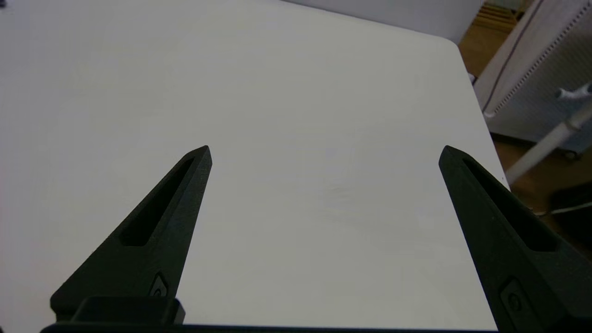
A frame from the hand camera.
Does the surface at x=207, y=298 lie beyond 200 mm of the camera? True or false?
true
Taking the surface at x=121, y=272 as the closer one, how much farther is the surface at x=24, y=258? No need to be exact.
about 191 mm
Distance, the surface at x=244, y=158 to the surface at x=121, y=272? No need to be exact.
about 302 mm
